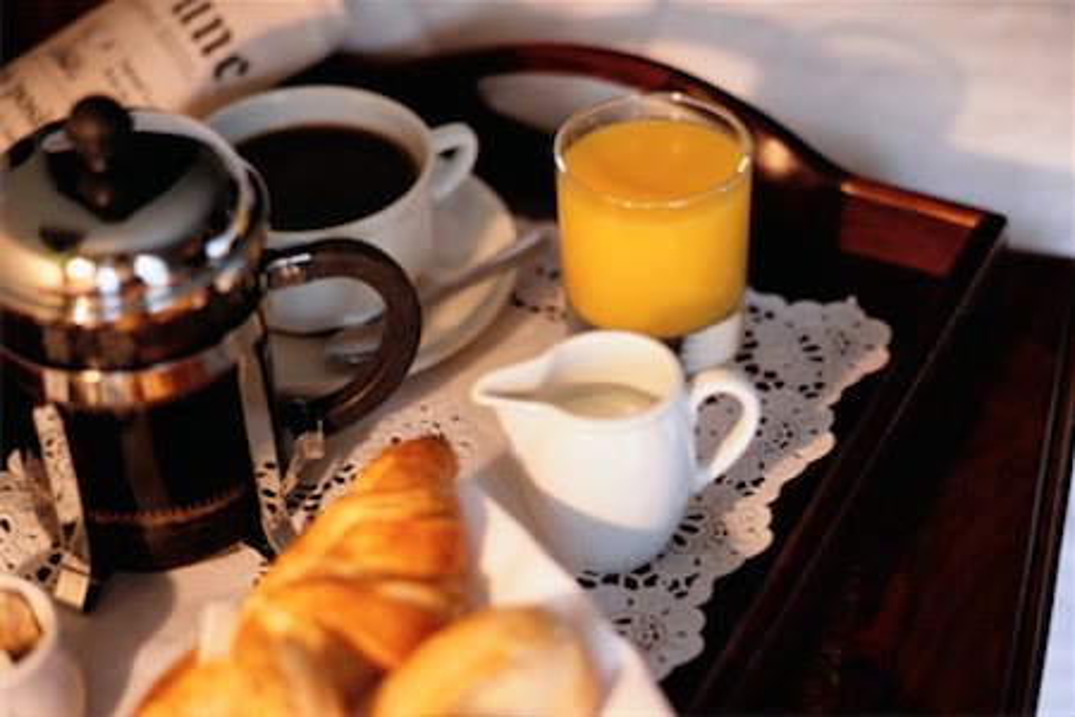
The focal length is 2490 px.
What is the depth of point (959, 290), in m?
0.990
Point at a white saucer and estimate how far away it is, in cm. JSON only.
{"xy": [445, 319], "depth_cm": 99.7}
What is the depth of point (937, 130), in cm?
108.2
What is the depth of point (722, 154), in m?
0.969
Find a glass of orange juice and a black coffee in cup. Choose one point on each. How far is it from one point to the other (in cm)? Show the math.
Glass of orange juice: pixel (655, 213), depth ≈ 93.3 cm
Black coffee in cup: pixel (328, 173), depth ≈ 100.3 cm
Offset in the image plane ≈ 13.0 cm
Depth offset = 100.3 - 93.3 = 7.0 cm
Total distance = sqrt(offset in the image plane^2 + depth offset^2) = sqrt(13.0^2 + 7.0^2) = 14.8 cm
